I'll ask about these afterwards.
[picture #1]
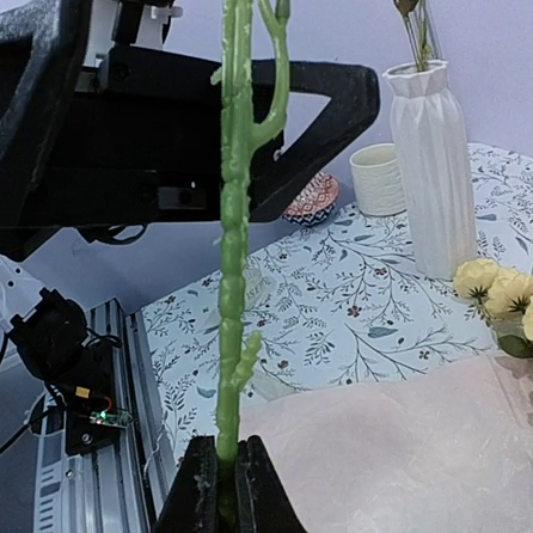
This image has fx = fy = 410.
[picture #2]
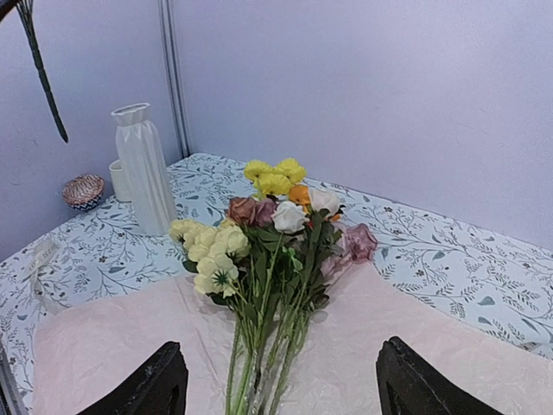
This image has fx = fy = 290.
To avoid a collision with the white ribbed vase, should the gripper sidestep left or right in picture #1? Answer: Left
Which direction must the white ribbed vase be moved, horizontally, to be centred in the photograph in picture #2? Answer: Right
